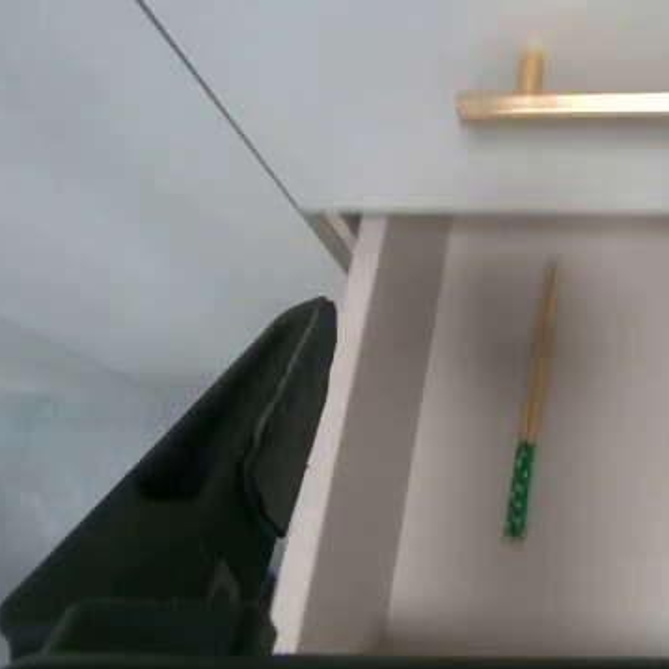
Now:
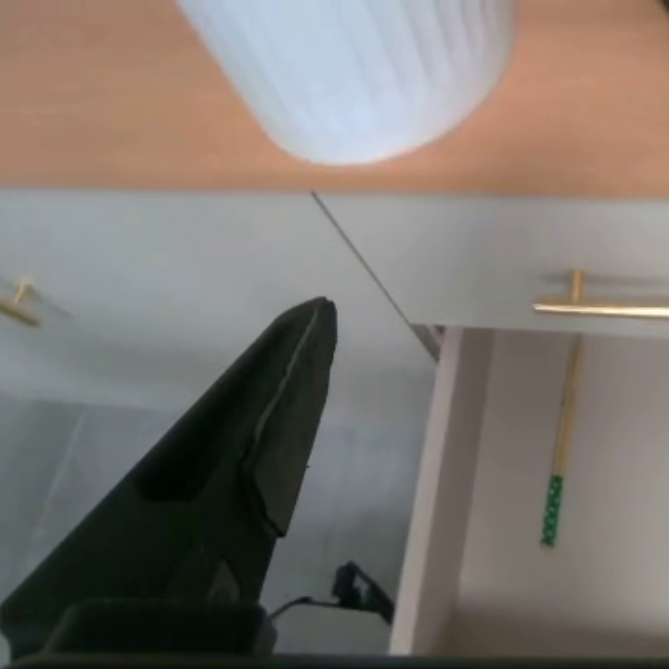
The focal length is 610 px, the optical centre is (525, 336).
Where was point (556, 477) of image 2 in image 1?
[525, 444]
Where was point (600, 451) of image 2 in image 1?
[585, 409]
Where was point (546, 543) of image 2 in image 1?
[512, 534]
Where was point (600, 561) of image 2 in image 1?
[586, 558]
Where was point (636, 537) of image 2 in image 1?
[635, 523]
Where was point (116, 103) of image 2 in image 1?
out of view
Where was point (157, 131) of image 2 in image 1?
out of view
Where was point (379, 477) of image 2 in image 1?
hidden
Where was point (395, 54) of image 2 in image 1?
out of view
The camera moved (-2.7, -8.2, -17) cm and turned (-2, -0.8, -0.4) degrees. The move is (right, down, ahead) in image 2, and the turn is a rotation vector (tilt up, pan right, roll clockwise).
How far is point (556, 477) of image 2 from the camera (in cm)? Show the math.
Match in image 1: (525, 444)
Lens distortion: small
Without the rotation = (525, 444) rotated by (2, 0.8, 0.4) degrees = (533, 422)
Disparity in y = 422 - 477 = -55 px
Pixels from centre = 422 - 336 = 86 px
Depth = (focal length * move down - pixels from centre * move ahead) / disparity = (610 * (-8.2) - 86 * (-17)) / (-55) = (-5002 - (-1462)) / (-55) = -3540 / (-55) = 64.4 cm
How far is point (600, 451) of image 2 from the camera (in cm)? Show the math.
Match in image 1: (585, 409)
Lens distortion: small
Without the rotation = (585, 409) rotated by (2, 0.8, 0.4) degrees = (593, 388)
Disparity in y = 388 - 451 = -63 px
Pixels from centre = 388 - 336 = 52 px
Depth = (focal length * move down - pixels from centre * move ahead) / disparity = (610 * (-8.2) - 52 * (-17)) / (-63) = (-5002 - (-884)) / (-63) = -4118 / (-63) = 65.4 cm
